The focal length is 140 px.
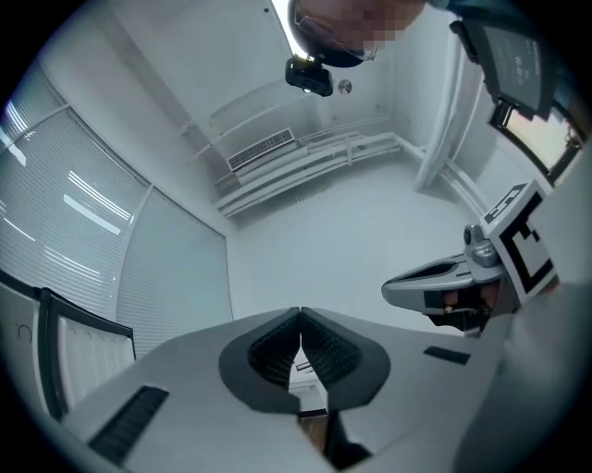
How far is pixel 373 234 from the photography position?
156.0cm

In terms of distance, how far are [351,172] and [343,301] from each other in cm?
192.8

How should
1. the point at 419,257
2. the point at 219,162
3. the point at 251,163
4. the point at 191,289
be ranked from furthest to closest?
the point at 219,162 → the point at 251,163 → the point at 419,257 → the point at 191,289

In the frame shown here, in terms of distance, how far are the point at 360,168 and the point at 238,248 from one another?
7.702 feet

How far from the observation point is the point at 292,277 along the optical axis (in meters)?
1.60

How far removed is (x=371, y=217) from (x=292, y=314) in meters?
1.84

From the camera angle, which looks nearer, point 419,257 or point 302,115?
point 419,257

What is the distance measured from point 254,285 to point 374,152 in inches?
101.51

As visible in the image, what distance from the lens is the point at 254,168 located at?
66.99 inches

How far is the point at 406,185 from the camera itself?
171.3 centimetres

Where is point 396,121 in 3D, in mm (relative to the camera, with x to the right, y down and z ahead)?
(1698, -2006, 1718)

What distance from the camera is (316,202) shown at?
6.554 feet

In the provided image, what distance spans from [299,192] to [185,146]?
1.86 m

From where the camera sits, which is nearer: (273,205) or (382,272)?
(382,272)

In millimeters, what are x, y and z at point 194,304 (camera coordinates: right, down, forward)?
(-887, 586, 950)

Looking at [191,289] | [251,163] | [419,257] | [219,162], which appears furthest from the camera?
[219,162]

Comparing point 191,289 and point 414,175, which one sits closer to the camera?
point 191,289

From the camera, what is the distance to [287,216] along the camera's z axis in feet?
6.69

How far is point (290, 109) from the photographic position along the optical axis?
1595 mm

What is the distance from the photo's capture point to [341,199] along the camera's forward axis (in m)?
1.91

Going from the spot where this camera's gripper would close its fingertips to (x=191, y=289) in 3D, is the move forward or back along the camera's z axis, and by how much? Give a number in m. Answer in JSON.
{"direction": "forward", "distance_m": 0.873}

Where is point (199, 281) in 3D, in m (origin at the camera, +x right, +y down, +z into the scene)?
(-0.937, 0.430, 1.111)

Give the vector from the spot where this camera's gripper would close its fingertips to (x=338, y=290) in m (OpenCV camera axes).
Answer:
(0.407, 0.534, 1.292)

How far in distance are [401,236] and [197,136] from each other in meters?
3.12

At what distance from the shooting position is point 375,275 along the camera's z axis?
4.452ft

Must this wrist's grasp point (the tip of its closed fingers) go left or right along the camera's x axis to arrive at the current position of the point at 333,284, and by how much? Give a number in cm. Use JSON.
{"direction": "right", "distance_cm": 36.5}

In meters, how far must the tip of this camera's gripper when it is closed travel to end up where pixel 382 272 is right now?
1.56
